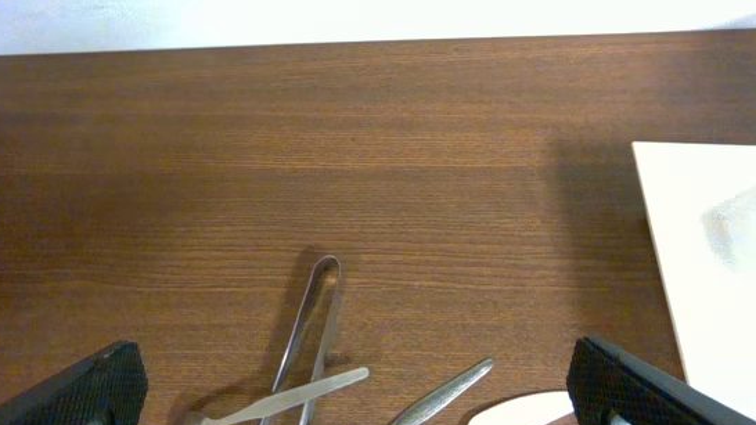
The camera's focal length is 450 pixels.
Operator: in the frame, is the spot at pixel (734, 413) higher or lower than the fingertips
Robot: lower
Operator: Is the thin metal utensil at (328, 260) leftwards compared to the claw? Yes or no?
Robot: yes
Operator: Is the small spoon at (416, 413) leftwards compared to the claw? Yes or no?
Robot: no
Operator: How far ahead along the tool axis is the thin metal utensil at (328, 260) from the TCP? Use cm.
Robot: 21.7 centimeters
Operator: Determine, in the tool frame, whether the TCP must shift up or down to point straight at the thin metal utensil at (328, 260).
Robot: down
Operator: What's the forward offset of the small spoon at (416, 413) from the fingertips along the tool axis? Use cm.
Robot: 13.0 centimeters
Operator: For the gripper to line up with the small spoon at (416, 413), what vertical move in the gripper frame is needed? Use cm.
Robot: 17.5 centimeters down
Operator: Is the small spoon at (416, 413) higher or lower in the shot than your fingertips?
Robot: lower
